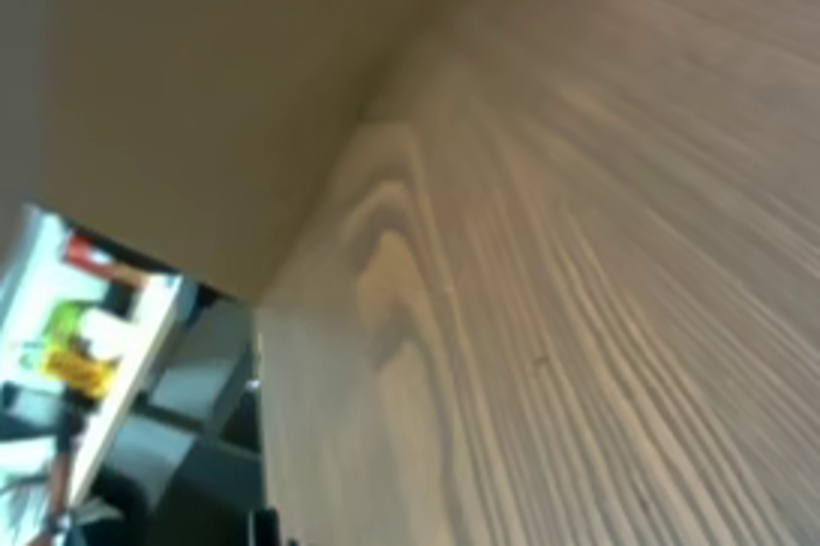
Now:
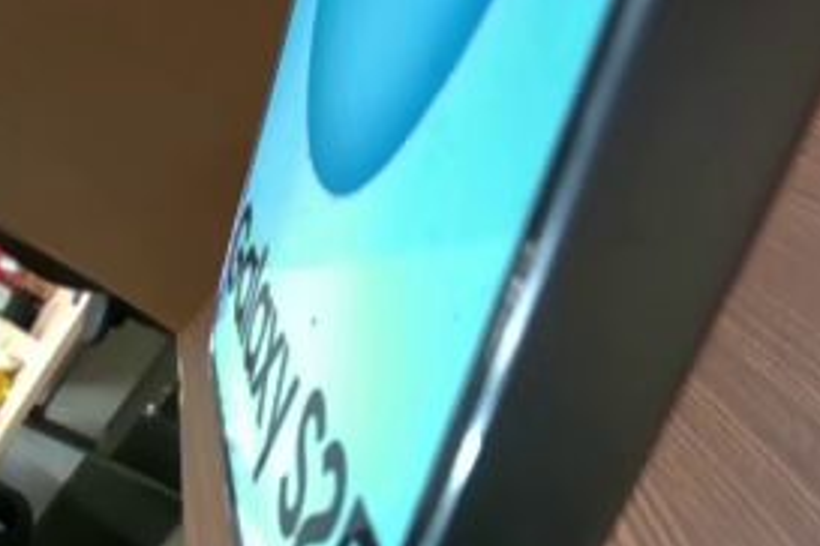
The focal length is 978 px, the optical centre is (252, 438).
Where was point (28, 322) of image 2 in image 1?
[125, 311]
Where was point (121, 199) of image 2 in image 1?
[182, 178]
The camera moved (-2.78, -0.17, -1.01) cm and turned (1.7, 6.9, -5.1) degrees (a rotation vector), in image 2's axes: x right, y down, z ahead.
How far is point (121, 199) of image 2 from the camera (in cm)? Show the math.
Match in image 1: (182, 178)
Lens distortion: small
Corrected for the turn = (182, 178) rotated by (-1.7, -6.9, 5.1) degrees = (86, 195)
Shift in x = 86 - 121 = -35 px
Pixels from centre = 86 - 252 = -166 px
Depth = (focal length · move right - pixels from centre · move ahead) / shift = (978 · (-2.78) - (-166) · (-1.01)) / (-35) = (-2718.84 - 167.66) / (-35) = -2886.5 / (-35) = 82.5 cm
